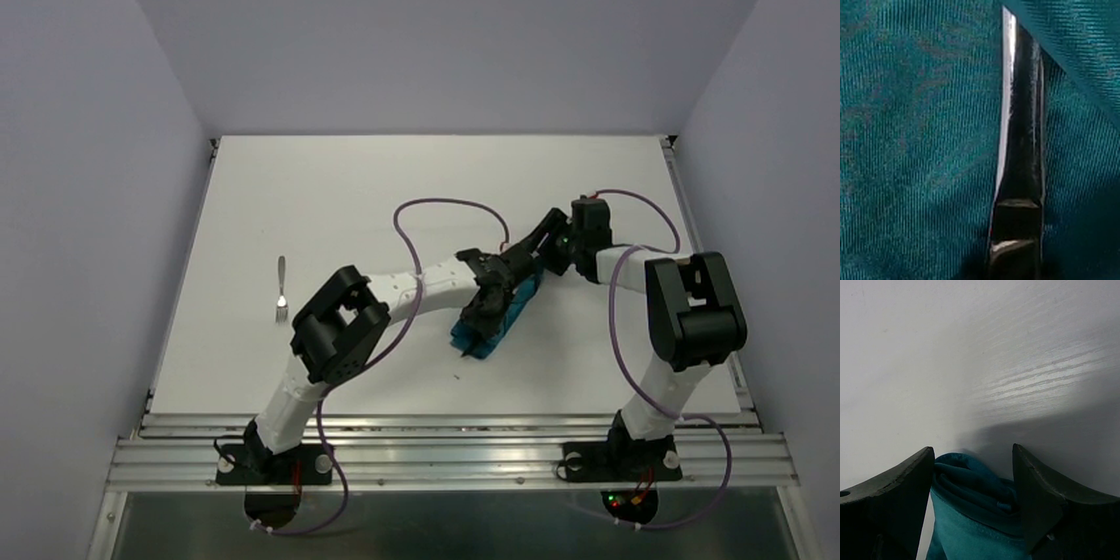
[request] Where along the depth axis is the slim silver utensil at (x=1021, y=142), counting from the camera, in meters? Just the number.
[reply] 0.130
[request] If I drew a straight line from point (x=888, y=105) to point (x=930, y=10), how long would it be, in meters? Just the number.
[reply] 0.023
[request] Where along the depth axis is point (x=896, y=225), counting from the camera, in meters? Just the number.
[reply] 0.141
